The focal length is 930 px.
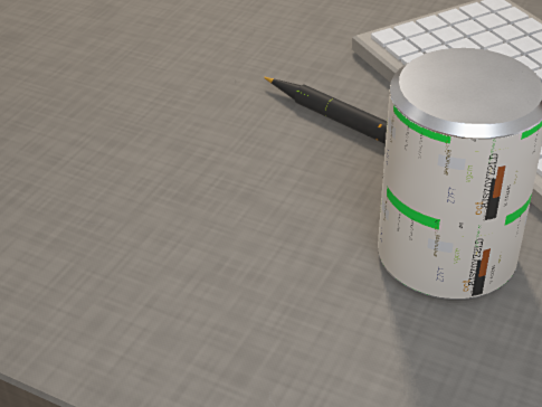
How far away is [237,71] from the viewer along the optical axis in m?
0.655

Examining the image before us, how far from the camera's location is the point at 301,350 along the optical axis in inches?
17.99

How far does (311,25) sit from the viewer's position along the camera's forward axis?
703 millimetres

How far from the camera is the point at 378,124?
1.903ft

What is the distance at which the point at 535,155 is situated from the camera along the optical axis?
43.5cm

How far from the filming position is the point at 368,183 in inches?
21.87

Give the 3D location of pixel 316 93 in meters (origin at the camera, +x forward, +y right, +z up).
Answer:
(0.607, 0.030, 0.072)

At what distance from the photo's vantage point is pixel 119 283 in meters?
0.494

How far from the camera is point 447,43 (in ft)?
2.129

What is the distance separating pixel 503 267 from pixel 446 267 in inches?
1.25

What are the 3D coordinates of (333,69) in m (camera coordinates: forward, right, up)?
(0.654, 0.044, 0.094)

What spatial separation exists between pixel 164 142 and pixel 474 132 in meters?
0.240

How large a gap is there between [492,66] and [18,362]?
0.272 metres

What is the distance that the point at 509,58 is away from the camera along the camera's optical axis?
0.453 meters

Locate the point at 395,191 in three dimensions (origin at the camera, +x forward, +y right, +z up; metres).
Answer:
(0.457, 0.061, 0.006)
